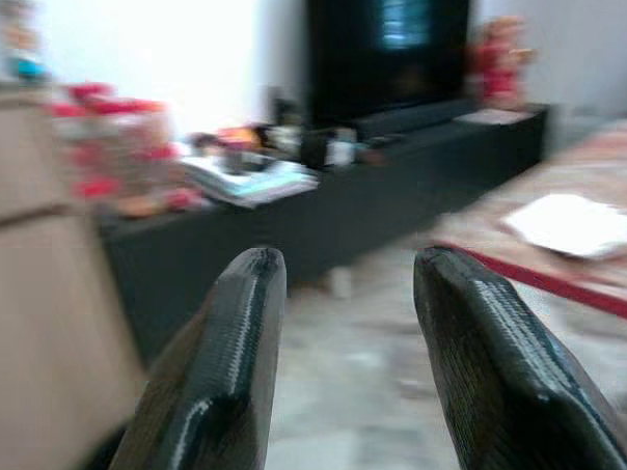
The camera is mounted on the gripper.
- pixel (x=448, y=311) to pixel (x=535, y=350) dist (cm): 2.0
- measured depth of pixel (x=624, y=243) (cm): 42.1
- distance camera to pixel (x=535, y=350) (cm): 5.9
- camera distance pixel (x=115, y=344) minus pixel (x=446, y=401) (cm): 74.8
